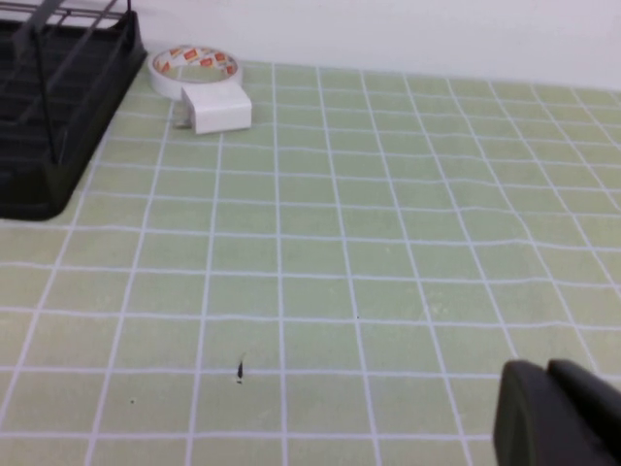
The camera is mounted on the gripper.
Prompt: How far back is point (x=581, y=103) relative to point (x=562, y=208), as seen by the camera? In centimetres, please. No need to be exact.
Response: 16

Prompt: dist point (x=236, y=118) to point (x=205, y=399)? In centimetres, please. No need to be exact.
Response: 29

Prompt: What's the difference between how far the rack at pixel (x=49, y=116) is and how far point (x=225, y=434) is from the camera? In centimetres, please. No need to be exact.
Response: 9

